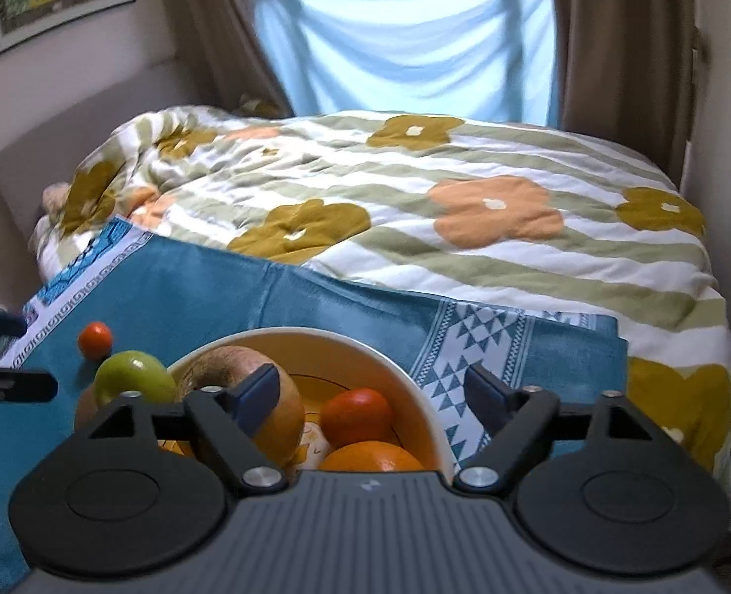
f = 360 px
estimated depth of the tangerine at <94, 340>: 269 mm.
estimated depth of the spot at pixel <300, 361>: 235 mm.
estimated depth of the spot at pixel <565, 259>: 572 mm.
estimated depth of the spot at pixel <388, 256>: 655 mm.
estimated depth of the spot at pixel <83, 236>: 895 mm.
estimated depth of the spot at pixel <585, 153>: 821 mm.
